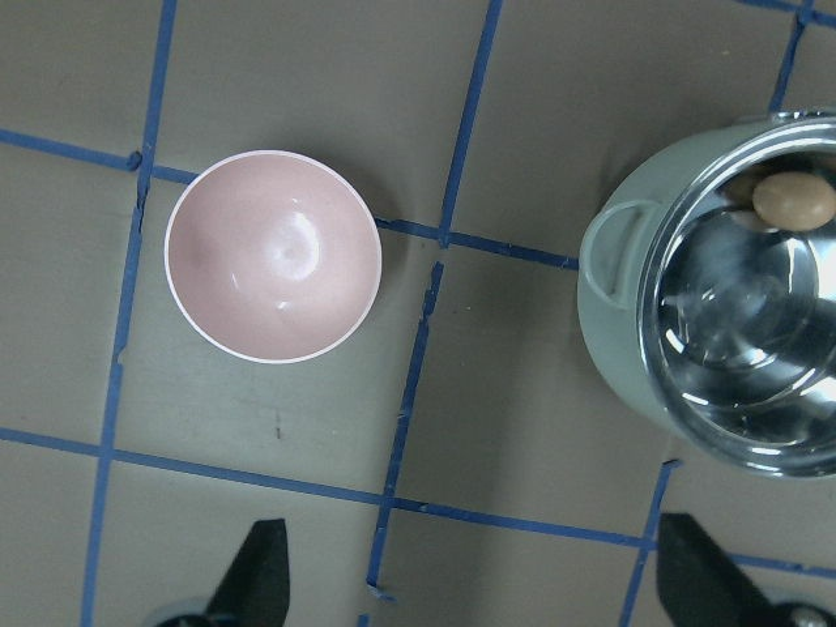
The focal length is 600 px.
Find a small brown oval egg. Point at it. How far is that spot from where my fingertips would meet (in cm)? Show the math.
Where the fingertips would meet: at (468, 532), depth ≈ 16.0 cm
Small brown oval egg: at (793, 201), depth ≈ 41.5 cm
Forward = object depth − fingertip depth = 41.5 − 16.0 = 25.5 cm
Right of the fingertips ≈ 24.3 cm
Down from the fingertips ≈ -13.5 cm
Total distance = √(forward² + right² + down²) = √(25.5² + 24.3² + (-13.5)²) = 37.7 cm
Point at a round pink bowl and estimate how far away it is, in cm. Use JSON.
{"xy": [274, 260], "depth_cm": 48.9}
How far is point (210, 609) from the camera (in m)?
0.11
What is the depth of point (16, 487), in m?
0.53
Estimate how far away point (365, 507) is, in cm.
53.5
